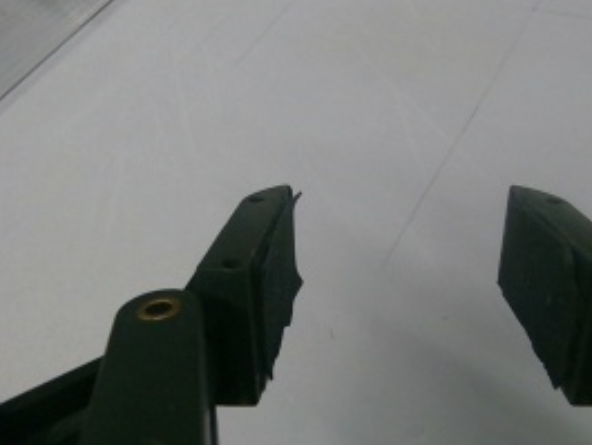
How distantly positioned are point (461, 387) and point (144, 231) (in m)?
0.133

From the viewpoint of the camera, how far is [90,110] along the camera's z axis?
0.258 m

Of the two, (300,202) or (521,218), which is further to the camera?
(300,202)

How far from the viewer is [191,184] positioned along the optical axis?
207mm

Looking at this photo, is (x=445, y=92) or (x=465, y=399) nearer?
(x=465, y=399)

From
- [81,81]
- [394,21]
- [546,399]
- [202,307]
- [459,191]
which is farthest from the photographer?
[81,81]

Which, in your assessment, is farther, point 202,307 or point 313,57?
point 313,57

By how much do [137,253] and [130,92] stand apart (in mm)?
100

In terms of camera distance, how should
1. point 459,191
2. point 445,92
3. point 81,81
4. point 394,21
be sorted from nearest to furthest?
point 459,191 < point 445,92 < point 394,21 < point 81,81

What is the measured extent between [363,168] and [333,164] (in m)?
0.012

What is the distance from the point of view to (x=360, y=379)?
14.2 centimetres

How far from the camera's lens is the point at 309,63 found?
22.5 cm

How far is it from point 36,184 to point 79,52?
3.74 inches

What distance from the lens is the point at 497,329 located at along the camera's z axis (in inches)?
5.33

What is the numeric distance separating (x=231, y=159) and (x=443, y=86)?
3.65 inches

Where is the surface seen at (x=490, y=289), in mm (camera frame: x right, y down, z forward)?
(59, 21, 142)

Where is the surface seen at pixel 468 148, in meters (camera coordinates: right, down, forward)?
(0.064, -0.027, 0.172)

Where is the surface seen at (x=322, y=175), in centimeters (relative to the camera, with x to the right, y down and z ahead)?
(1.1, -1.8, 18.7)

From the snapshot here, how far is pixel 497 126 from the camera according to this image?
173 millimetres

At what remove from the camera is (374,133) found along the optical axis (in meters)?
0.190

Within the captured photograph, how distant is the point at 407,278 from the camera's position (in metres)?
0.153

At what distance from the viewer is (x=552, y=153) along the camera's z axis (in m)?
0.159

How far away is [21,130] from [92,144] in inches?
2.02
